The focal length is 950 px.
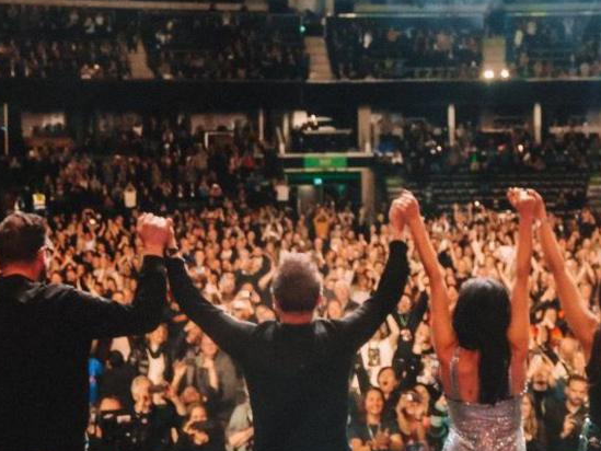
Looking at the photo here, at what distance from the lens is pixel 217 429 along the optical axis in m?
7.02

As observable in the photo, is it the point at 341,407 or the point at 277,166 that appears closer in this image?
the point at 341,407

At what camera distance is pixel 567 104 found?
77.7 ft

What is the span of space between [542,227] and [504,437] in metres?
0.69

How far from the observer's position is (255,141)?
881 inches

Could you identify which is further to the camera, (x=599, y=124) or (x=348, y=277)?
(x=599, y=124)

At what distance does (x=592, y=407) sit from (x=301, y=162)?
20.0 metres

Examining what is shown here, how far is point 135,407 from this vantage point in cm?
689

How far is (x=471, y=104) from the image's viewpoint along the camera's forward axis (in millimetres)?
24779

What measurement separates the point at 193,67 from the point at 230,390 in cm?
1727

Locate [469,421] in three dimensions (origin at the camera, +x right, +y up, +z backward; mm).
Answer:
(539, -629, -2971)

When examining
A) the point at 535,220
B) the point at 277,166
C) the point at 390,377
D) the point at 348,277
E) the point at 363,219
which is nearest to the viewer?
the point at 535,220

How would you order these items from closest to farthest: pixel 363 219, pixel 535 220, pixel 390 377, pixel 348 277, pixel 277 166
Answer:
pixel 535 220 < pixel 390 377 < pixel 348 277 < pixel 363 219 < pixel 277 166

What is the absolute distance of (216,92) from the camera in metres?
23.8

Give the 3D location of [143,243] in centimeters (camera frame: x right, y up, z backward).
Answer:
(-44, -6, -299)

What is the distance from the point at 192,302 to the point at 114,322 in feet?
0.76

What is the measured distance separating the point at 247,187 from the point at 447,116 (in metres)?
6.91

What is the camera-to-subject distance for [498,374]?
291 cm

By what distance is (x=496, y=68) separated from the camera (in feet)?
77.9

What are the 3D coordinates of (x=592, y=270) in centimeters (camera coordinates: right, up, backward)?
(291, -45, -912)

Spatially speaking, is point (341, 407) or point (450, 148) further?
point (450, 148)

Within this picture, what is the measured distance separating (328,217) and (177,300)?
38.9 feet

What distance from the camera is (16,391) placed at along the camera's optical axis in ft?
9.99
